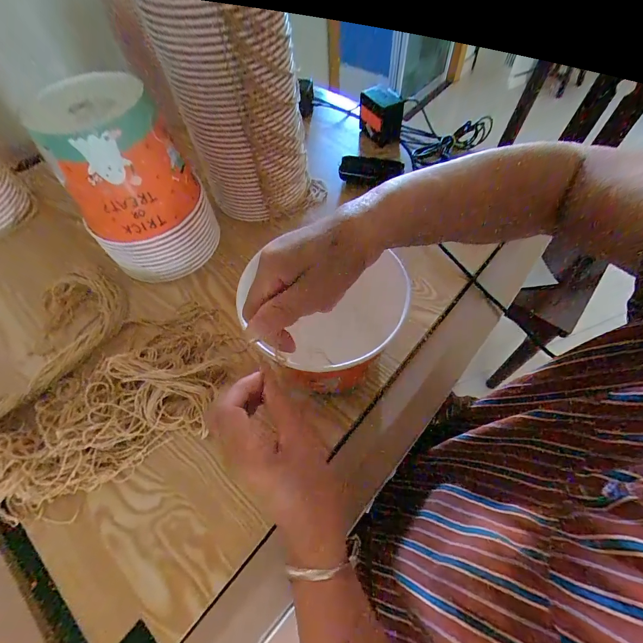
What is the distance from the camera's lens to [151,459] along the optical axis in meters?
0.377

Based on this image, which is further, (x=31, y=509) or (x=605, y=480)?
(x=31, y=509)

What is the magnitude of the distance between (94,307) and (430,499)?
497 millimetres

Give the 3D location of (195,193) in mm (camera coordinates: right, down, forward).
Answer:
(-177, -180, 471)

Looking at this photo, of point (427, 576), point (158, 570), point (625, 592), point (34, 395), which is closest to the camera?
point (625, 592)

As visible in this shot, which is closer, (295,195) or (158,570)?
(158,570)

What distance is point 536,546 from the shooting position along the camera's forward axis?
23.1 cm

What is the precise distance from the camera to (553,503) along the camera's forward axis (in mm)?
248

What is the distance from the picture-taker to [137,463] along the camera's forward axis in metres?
0.374

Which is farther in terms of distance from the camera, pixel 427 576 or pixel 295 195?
pixel 295 195

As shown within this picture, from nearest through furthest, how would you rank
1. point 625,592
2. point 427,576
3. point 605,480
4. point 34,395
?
point 625,592 < point 605,480 < point 427,576 < point 34,395

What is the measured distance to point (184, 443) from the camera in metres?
0.383

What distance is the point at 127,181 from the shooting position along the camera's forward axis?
0.384 meters

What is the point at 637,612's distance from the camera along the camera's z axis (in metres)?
0.154

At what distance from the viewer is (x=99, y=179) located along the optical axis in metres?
0.367

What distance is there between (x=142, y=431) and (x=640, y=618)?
0.420m

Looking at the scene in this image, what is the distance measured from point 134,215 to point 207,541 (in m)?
0.378

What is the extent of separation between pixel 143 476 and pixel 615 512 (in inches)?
16.16

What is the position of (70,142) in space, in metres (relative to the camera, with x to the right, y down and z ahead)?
(-0.253, -0.180, 0.337)

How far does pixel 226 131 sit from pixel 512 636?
1.810 ft

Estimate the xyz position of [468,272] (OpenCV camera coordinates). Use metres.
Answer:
(0.215, -0.072, 0.489)

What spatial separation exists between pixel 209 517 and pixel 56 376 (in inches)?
10.27

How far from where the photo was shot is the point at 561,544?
0.216 meters
